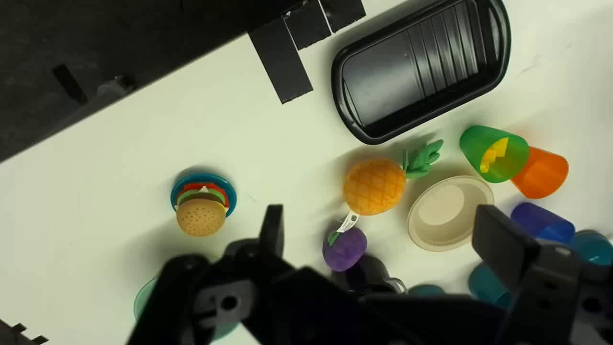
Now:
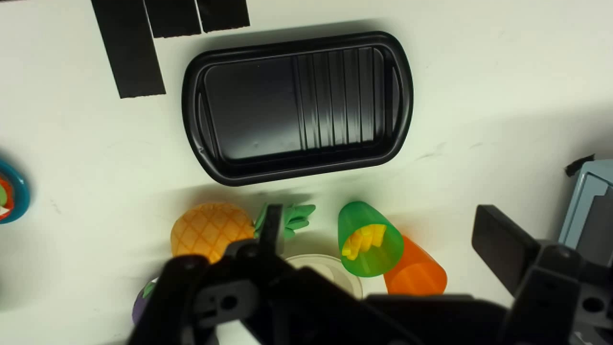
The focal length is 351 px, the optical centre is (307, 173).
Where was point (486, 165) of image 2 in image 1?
[579, 61]
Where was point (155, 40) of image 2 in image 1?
[299, 52]
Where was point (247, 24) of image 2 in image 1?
[364, 14]
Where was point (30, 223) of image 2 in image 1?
[237, 215]
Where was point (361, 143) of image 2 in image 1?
[469, 78]
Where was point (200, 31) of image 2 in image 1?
[330, 33]
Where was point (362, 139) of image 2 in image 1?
[468, 74]
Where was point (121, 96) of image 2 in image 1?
[282, 102]
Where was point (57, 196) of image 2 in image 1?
[252, 190]
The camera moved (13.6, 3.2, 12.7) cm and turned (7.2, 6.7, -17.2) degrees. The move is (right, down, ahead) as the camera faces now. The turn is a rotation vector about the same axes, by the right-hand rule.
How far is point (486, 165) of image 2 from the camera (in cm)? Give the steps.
Match in image 1: (579, 61)
Lens distortion: small
Without the rotation = (579, 61) rotated by (-7.2, -6.7, 17.2) degrees = (527, 185)
Parallax in x = 527 - 486 = 41 px
Pixels from centre = 527 - 307 = 220 px
Depth = (focal length * move right - pixels from centre * move ahead) / parallax = (351 * 13.6 - 220 * 12.7) / 41 = (4773.6 - 2794) / 41 = 1979.6 / 41 = 48.3 cm
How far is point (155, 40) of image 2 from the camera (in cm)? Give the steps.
Match in image 1: (299, 52)
Lens distortion: small
Without the rotation = (299, 52) rotated by (-7.2, -6.7, 17.2) degrees = (288, 96)
Parallax in x = 288 - 155 = 133 px
Pixels from centre = 288 - 307 = -19 px
Depth = (focal length * move right - pixels from centre * move ahead) / parallax = (351 * 13.6 - (-19) * 12.7) / 133 = (4773.6 - (-241.3)) / 133 = 5014.9 / 133 = 37.7 cm
